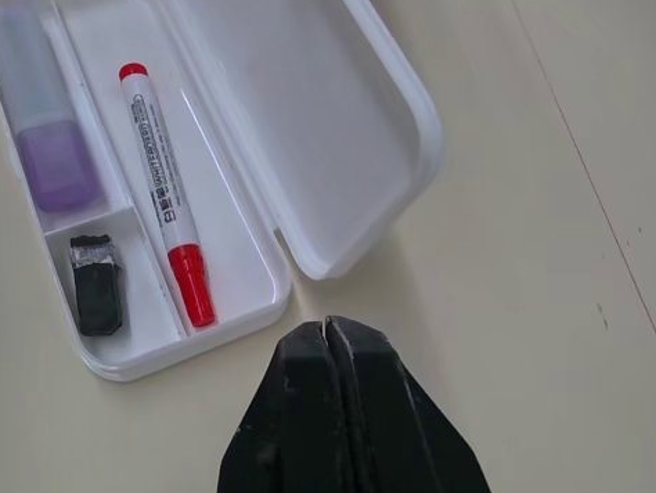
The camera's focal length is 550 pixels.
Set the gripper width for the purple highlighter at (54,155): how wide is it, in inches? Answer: 1.1
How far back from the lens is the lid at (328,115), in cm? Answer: 18.4
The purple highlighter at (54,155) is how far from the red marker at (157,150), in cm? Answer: 4.3
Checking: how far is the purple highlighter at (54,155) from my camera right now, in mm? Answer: 227
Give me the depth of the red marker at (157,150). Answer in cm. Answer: 24.2
